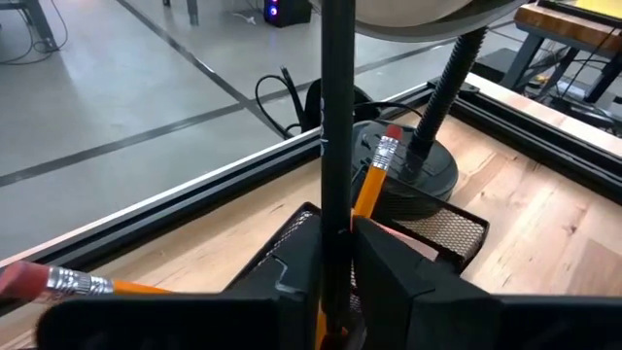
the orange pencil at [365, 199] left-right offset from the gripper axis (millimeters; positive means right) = 19
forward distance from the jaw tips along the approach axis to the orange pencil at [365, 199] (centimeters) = 6.2
